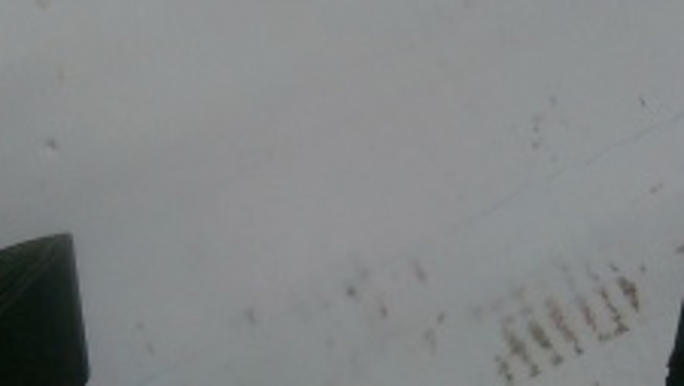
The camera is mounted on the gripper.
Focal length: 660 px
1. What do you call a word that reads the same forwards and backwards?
A palindrome
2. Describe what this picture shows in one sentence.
A pale grey-white surface with scattered brownish marks and a faint line is seen from close up, with dark gripper fingers poking in at the left and right edges.
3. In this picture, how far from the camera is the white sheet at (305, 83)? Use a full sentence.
The white sheet at (305, 83) lies at roughly 30.0 cm from the camera.
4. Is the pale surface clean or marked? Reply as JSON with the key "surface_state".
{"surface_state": "marked"}
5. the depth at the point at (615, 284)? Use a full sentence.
The point at (615, 284) has a depth from the camera of 30.4 cm.
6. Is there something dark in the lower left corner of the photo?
Yes, there is.
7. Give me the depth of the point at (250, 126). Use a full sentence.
The range from the camera to the point at (250, 126) is 29.8 cm.
